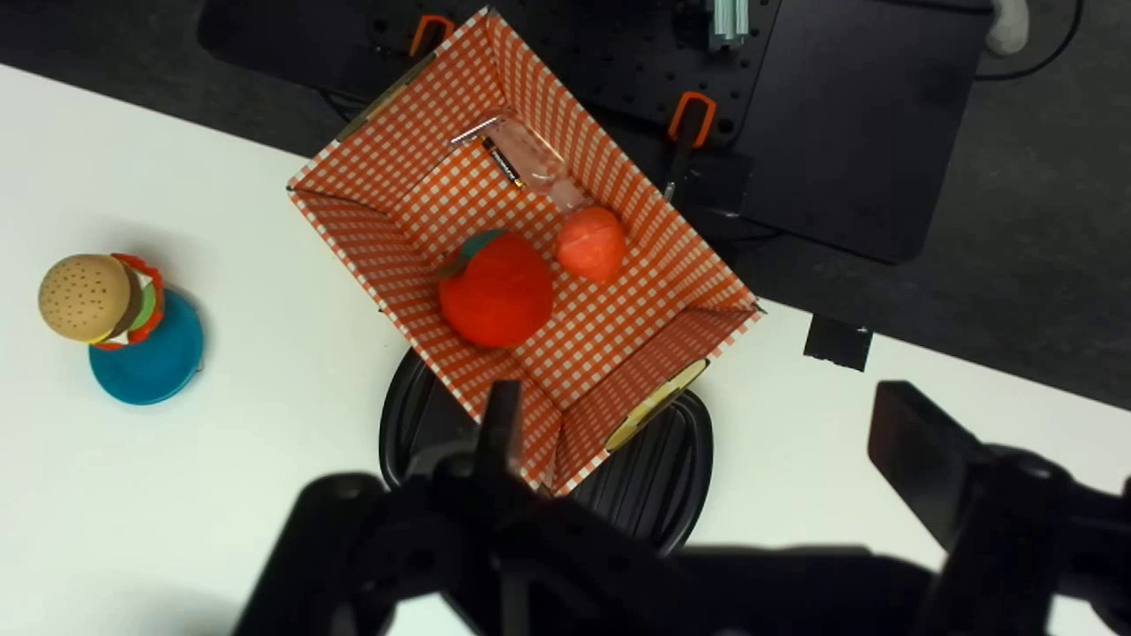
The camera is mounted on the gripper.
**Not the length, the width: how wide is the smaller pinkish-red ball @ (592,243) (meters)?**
about 0.049 meters

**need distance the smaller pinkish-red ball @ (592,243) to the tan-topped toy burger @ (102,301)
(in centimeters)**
about 37.4 centimeters

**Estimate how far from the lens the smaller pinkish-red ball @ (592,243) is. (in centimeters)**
about 44.8 centimeters

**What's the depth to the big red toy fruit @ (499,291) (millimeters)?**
about 429 millimeters

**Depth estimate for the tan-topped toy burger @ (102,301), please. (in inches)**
about 19.3 inches

